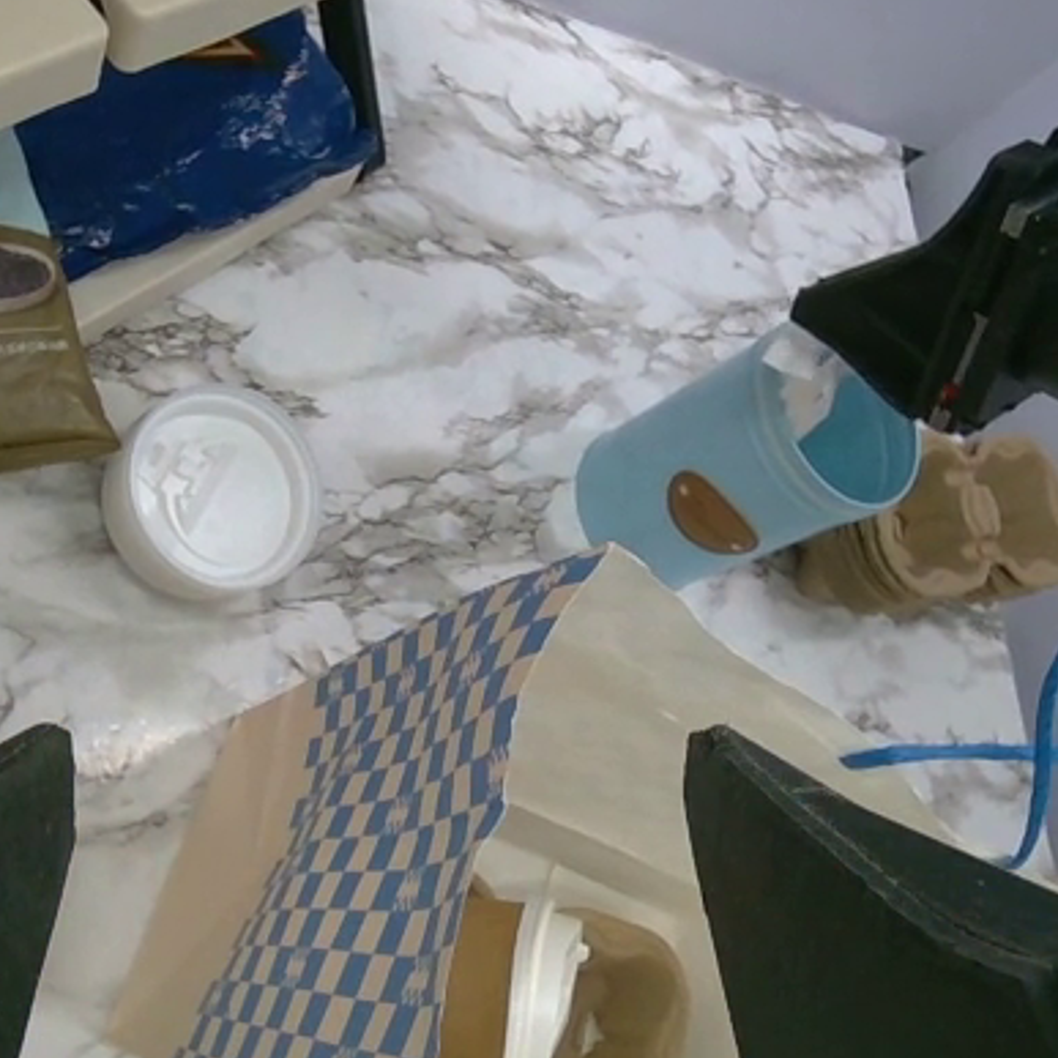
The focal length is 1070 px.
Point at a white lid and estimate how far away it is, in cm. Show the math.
Location: (214, 485)
Opposite edges: (115, 544), (303, 450)
Span in the image = √((303 − 115)² + (544 − 450)²) = 210 px
Actual span ≈ 9.7 cm
Distance = focal length × actual span ÷ span in the image = 1070 × 9.7 ÷ 210 = 49.4 cm
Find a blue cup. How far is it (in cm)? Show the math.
Location: (706, 482)
Opposite edges: (692, 385), (791, 546)
Span in the image = √((791 − 692)² + (546 − 385)²) = 189 px
Actual span ≈ 9.7 cm
Distance = focal length × actual span ÷ span in the image = 1070 × 9.7 ÷ 189 = 54.9 cm
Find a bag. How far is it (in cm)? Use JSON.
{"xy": [493, 796], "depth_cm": 23.4}
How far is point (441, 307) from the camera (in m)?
0.620
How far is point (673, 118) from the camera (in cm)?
76.7
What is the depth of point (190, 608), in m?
0.502
